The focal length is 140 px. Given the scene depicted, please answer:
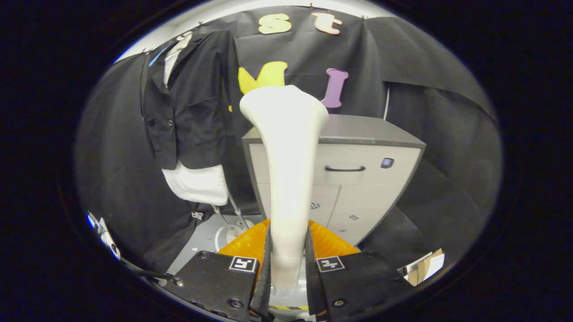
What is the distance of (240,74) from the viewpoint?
59.4cm

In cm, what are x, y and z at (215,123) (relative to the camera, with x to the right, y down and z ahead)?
(-22.4, -13.7, 37.6)

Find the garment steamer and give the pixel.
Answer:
(286,148)

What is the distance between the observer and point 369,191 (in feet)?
1.317

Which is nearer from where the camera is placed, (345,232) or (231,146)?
(231,146)

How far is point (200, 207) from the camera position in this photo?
1.303 metres

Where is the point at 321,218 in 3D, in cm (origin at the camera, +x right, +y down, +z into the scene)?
(11.8, 24.2, 50.2)

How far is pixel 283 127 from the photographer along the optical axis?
111 millimetres

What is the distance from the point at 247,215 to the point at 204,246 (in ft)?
1.948

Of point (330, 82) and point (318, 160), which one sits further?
point (330, 82)

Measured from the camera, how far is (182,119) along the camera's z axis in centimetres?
34.4

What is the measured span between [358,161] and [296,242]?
0.306 meters

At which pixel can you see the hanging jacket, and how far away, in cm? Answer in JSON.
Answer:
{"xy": [188, 102], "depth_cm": 32.1}

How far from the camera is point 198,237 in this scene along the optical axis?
3.313 ft

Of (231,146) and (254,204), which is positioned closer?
(231,146)

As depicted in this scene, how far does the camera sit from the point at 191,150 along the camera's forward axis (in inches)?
15.35

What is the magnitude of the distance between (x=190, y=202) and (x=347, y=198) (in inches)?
62.74

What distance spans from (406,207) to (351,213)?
507mm

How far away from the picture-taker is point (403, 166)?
33.3 centimetres
